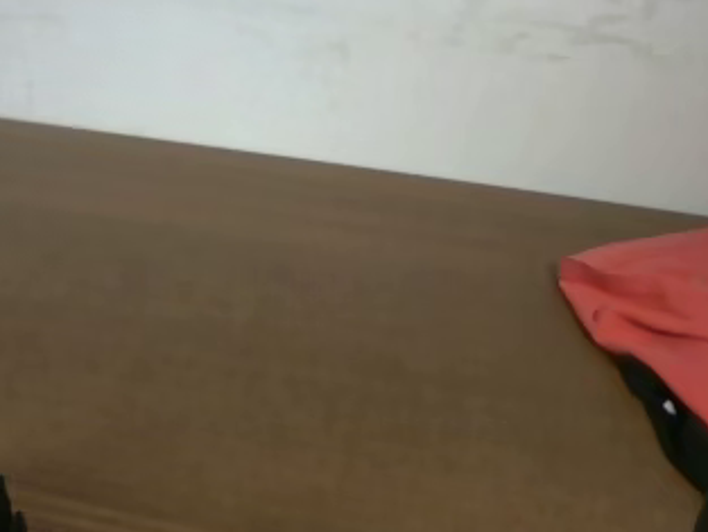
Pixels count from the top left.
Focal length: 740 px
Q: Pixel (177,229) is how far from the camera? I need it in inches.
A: Approx. 19.9 inches
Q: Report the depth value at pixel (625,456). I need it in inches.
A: Approx. 14.0 inches
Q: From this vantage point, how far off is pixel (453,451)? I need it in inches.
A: Approx. 13.7 inches
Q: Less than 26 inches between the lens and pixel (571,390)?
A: Yes
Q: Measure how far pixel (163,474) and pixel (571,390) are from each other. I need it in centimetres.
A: Approx. 21.4 centimetres
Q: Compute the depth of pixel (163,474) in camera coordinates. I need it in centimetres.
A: Approx. 31.9 centimetres
